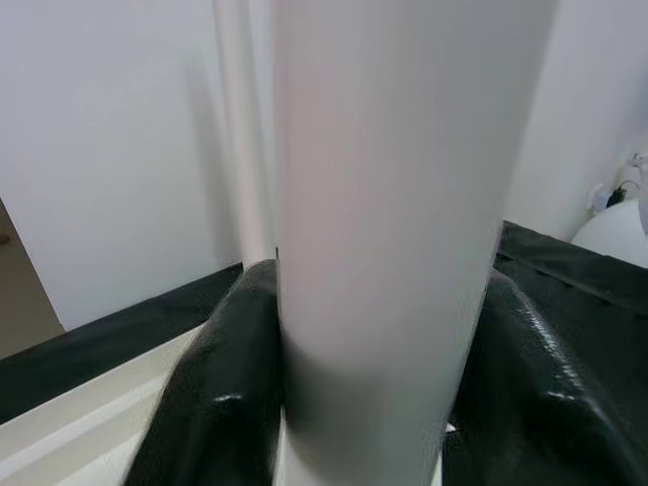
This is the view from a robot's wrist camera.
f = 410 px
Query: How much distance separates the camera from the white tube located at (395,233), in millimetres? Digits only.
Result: 55
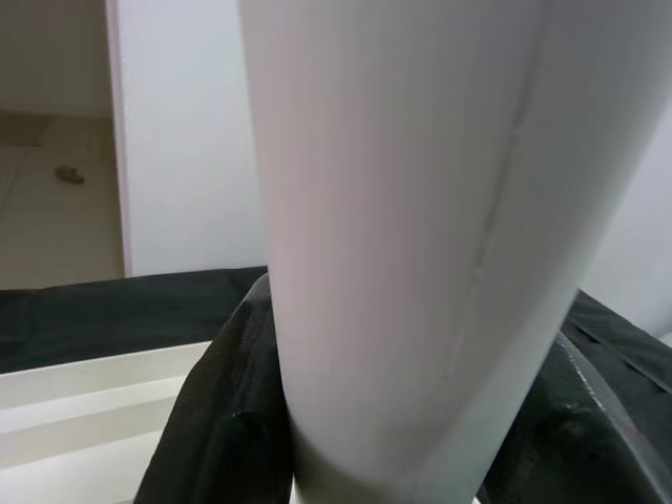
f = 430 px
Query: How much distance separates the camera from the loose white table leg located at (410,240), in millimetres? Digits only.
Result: 52
